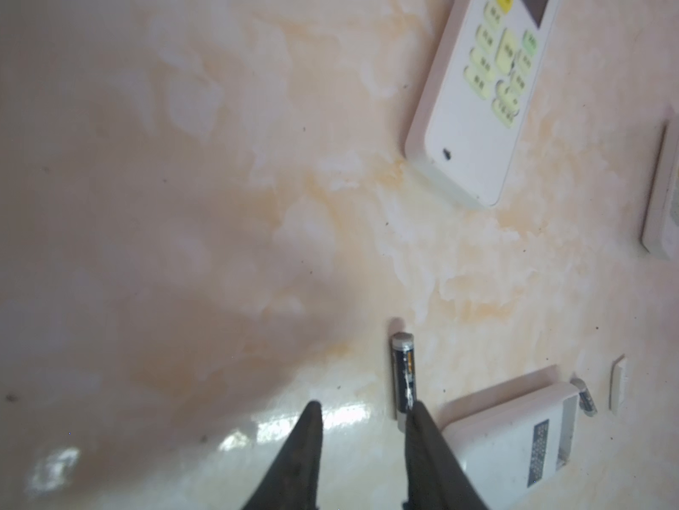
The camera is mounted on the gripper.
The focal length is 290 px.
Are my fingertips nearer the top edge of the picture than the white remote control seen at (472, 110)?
no
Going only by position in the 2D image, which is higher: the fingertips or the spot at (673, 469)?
the fingertips
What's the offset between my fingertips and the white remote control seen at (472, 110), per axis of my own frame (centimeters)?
right: 4.8 cm, then up: 8.5 cm, then forward: 7.1 cm
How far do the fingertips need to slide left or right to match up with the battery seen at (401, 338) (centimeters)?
right: 1.8 cm
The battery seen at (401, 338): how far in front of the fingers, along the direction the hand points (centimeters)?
around 3.7 cm
